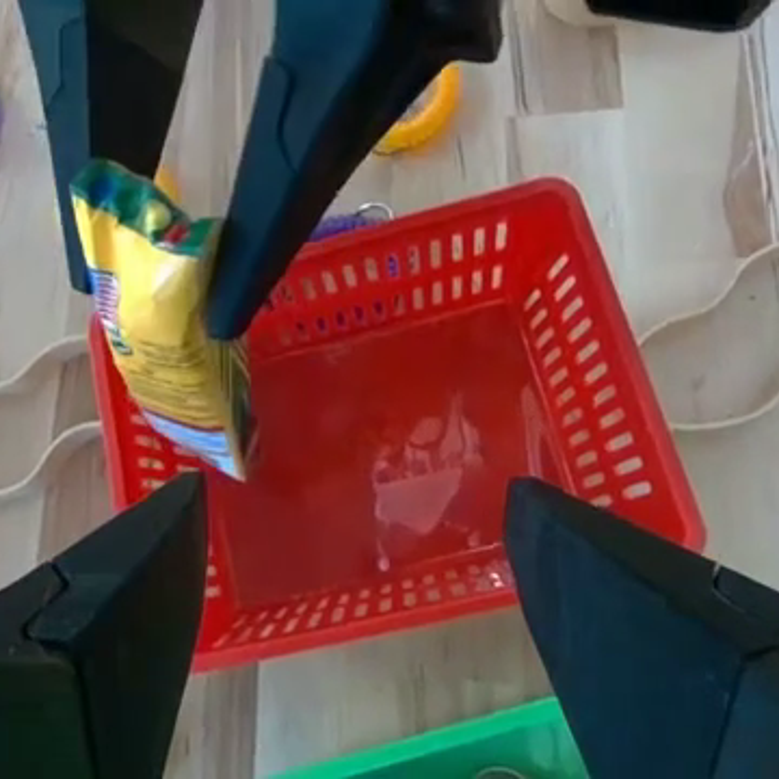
The red basket @ (451, 375) sits, compared with the yellow packet, to the right in the photo.
The way the red basket @ (451, 375) must go, vertically in the frame, to land at the yellow packet is up.
Pushing the yellow packet to the red basket @ (451, 375) moves it, in depth from the camera, farther
